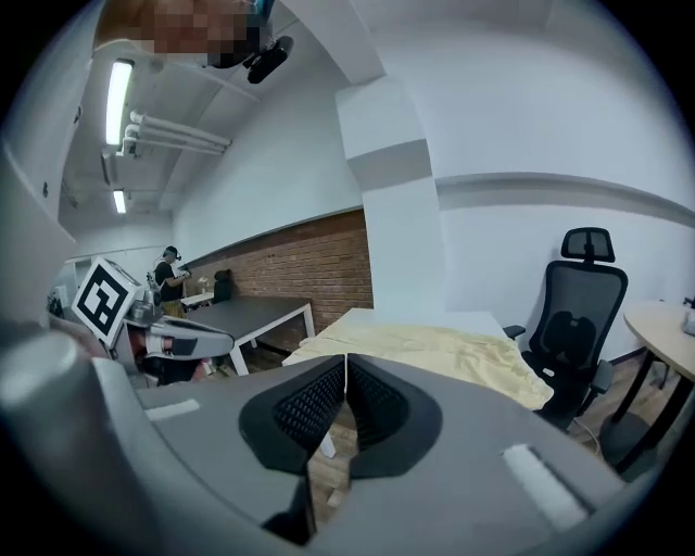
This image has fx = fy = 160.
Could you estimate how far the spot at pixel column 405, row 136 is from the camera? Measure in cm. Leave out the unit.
60.3
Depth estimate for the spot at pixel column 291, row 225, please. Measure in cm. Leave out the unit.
132.3
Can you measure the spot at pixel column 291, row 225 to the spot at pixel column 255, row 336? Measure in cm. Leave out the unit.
90.6
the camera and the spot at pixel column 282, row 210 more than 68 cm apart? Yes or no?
yes
